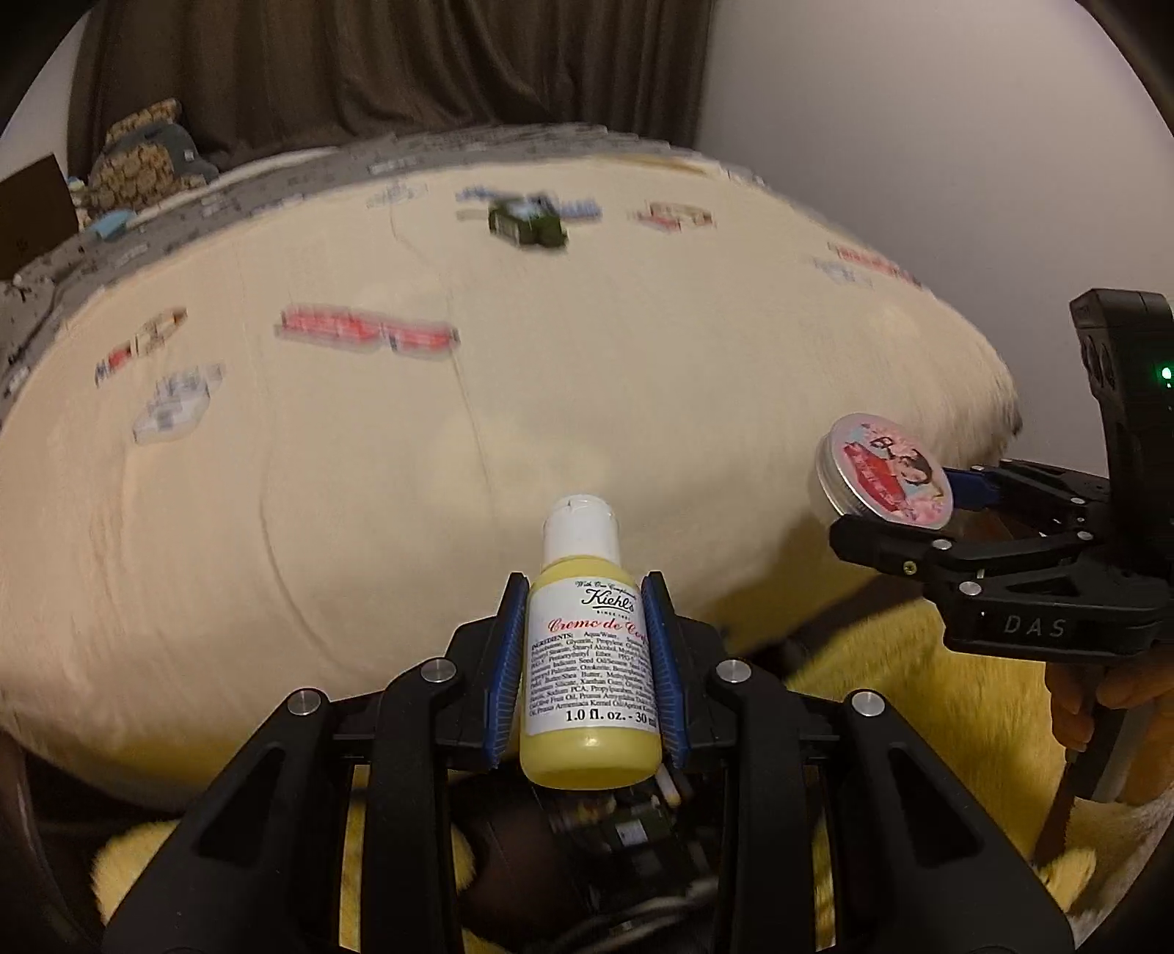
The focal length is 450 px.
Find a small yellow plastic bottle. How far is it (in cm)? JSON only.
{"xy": [587, 660], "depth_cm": 8.7}
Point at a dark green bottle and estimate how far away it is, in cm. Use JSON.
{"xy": [527, 219], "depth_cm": 33.7}
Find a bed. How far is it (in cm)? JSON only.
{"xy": [513, 410], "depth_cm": 20.8}
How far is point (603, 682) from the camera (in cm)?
8.3
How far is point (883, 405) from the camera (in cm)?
25.1
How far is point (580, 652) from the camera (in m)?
0.089
